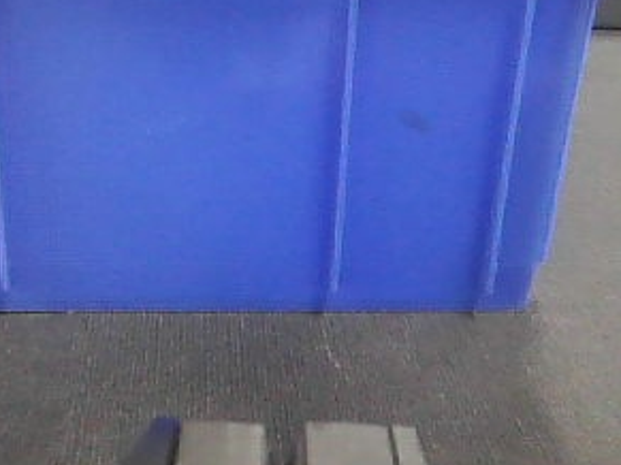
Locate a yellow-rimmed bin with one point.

No yellow-rimmed bin in view.

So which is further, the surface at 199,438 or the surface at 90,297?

The surface at 90,297.

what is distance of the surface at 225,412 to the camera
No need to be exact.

37 centimetres.

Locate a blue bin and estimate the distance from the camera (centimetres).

156,103, 40 centimetres

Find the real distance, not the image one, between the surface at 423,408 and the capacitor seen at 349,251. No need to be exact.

Not found.

